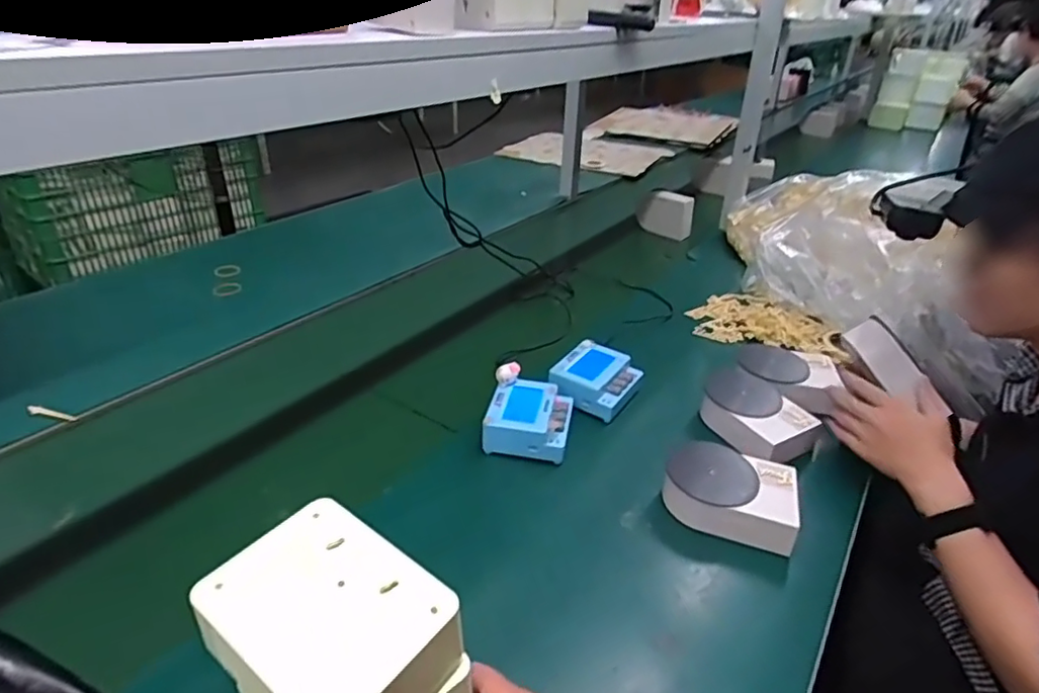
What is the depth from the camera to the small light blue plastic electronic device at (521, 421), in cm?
75.8
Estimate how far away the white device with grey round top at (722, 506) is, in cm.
66.3
